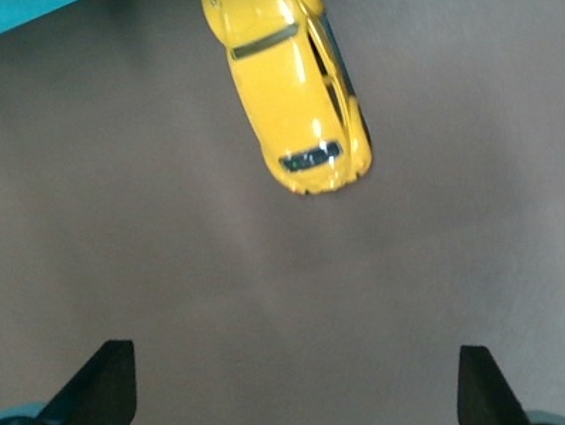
**Looking at the gripper, is the yellow beetle car at pixel (263, 6) off to its left or its right? Return JSON.**
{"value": "left"}

**Along the gripper's forward direction, how far do the fingertips have left to the yellow beetle car at pixel (263, 6) (m)? Return JSON.**
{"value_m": 0.067}

**How far is the yellow beetle car at pixel (263, 6) displaced vertically from the end effector's aim, in the end effector frame (m)? Return JSON. Use signs: + is up.**
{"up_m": 0.122}

